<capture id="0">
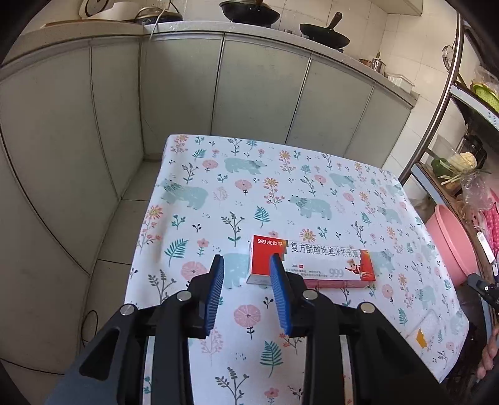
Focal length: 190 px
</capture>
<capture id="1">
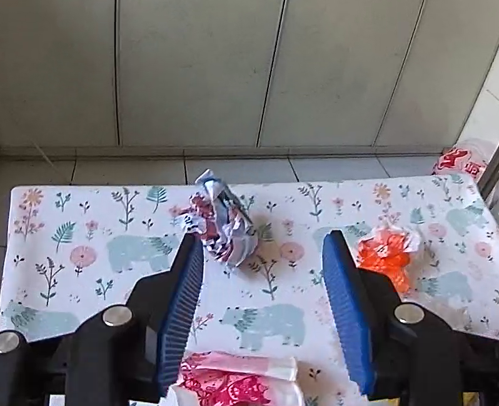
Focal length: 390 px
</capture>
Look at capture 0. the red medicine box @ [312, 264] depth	165 mm
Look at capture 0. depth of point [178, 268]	162 mm
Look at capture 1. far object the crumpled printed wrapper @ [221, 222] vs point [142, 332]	the crumpled printed wrapper @ [221, 222]
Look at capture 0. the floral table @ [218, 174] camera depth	264 mm
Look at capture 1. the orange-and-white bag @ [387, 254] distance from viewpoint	308 mm
